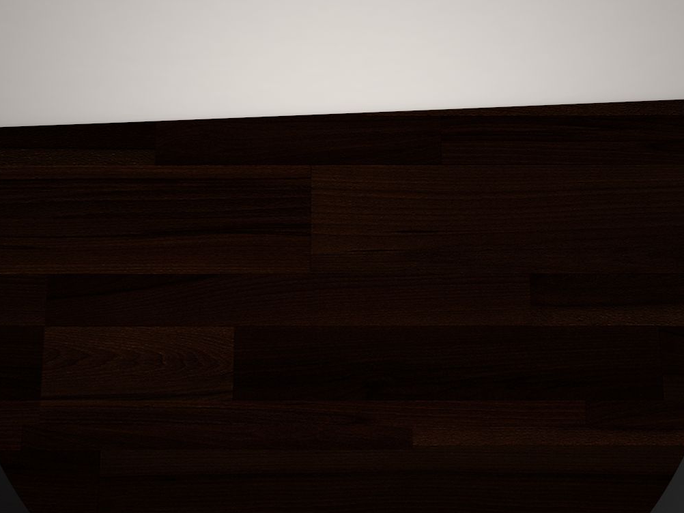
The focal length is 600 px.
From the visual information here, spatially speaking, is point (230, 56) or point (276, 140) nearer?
point (230, 56)

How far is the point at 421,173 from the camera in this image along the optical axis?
1.57 feet

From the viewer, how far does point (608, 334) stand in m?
0.48

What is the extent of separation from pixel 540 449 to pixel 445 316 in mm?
121

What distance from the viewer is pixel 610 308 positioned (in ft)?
1.57

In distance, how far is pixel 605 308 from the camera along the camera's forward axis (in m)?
0.48

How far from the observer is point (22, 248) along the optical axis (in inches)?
18.8

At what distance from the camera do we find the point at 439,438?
477mm

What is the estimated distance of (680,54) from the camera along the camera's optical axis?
0.91 ft

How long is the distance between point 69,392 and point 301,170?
246 mm

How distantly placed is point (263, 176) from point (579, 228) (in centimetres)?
25

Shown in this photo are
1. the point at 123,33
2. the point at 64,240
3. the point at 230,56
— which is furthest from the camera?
the point at 64,240

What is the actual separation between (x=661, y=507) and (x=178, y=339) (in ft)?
1.27

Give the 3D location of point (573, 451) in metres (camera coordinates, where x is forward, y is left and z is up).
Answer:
(0.48, -0.18, -0.15)

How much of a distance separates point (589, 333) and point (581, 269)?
49mm

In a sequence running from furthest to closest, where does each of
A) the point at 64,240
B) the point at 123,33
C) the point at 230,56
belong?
the point at 64,240 > the point at 230,56 > the point at 123,33

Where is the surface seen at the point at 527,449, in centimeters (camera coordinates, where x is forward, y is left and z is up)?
(48, -14, -15)

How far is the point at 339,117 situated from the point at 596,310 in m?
0.25

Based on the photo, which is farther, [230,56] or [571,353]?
[571,353]

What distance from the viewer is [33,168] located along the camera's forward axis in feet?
1.56

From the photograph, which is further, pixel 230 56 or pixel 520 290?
pixel 520 290

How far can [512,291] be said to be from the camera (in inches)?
18.8

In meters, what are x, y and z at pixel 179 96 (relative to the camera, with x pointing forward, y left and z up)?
(0.31, 0.09, 0.09)
